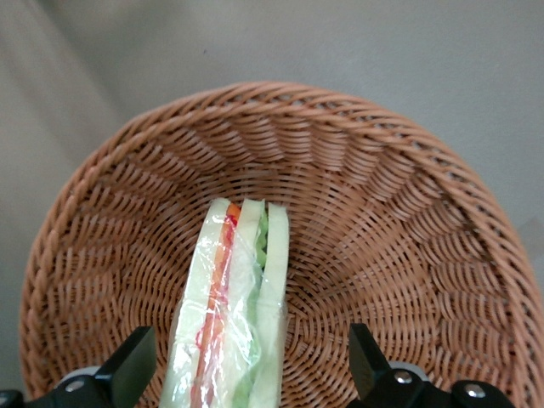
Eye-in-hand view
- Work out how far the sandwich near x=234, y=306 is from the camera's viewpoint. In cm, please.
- 15.6 centimeters
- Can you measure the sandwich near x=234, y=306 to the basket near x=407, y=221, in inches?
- 4.8 inches
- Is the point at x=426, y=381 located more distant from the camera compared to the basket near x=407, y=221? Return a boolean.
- False
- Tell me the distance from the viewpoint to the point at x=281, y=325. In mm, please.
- 161 millimeters
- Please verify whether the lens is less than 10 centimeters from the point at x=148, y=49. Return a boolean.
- False
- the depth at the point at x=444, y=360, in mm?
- 210 millimeters
